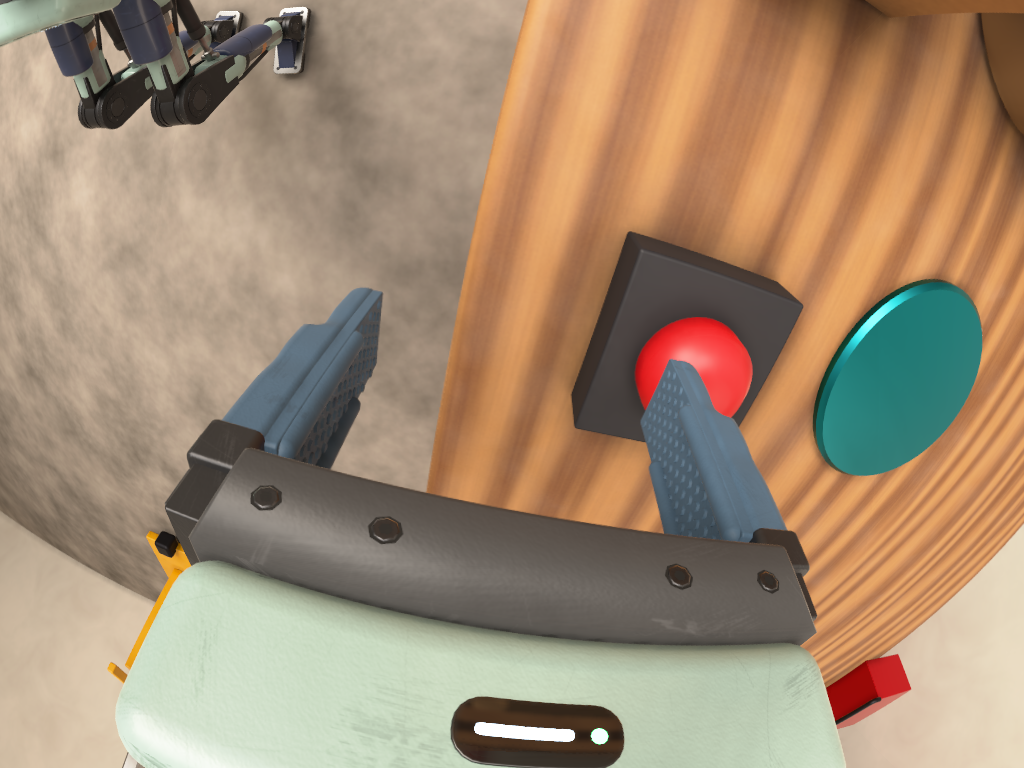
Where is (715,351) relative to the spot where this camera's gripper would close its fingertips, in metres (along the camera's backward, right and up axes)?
(-0.053, 0.093, 0.008)

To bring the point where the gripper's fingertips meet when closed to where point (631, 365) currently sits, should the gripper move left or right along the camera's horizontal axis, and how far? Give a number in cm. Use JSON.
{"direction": "right", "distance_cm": 6.0}

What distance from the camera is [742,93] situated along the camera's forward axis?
0.615 feet

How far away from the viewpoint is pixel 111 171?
0.907 metres

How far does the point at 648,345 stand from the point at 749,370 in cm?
5.5

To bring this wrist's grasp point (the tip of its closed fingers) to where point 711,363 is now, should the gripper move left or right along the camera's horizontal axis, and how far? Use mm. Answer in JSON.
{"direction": "right", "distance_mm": 91}

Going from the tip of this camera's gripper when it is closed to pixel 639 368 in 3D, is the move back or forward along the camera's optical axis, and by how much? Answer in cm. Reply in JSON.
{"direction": "forward", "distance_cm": 7.9}

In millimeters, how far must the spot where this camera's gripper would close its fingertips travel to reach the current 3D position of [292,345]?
74

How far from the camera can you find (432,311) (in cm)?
114.2

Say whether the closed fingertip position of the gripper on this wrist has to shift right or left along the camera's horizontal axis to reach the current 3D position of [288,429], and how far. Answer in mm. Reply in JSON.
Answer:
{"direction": "left", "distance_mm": 46}

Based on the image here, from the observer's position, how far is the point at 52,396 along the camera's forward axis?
1.402 m

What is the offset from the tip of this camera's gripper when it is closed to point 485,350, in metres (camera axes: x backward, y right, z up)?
(-0.126, -0.019, 0.012)

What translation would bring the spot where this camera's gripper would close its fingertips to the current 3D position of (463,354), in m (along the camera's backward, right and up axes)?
(-0.129, -0.032, 0.010)

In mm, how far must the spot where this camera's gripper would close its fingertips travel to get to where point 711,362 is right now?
105

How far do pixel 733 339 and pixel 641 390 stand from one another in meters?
0.053

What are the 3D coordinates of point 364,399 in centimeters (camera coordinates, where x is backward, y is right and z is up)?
(-130.2, -42.5, -4.5)

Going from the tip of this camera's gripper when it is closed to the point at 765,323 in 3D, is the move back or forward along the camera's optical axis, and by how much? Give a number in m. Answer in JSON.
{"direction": "forward", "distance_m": 0.068}

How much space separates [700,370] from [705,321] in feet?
0.092

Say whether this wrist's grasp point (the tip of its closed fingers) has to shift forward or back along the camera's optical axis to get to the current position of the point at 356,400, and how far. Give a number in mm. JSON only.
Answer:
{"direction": "back", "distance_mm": 23}

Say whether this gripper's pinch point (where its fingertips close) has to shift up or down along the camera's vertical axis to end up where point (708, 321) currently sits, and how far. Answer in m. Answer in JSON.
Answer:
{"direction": "up", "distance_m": 0.023}
